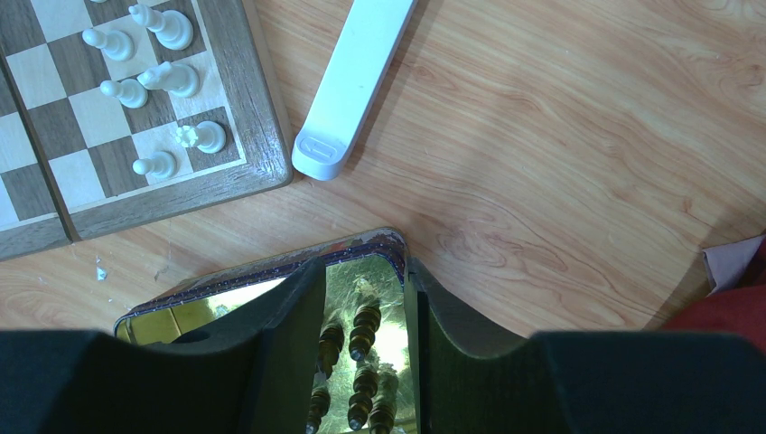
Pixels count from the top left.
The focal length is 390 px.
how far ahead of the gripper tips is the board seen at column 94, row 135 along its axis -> 0.101 meters
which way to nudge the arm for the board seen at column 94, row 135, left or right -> left
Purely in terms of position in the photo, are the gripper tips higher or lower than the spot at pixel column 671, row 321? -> higher
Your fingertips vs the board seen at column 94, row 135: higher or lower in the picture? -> lower
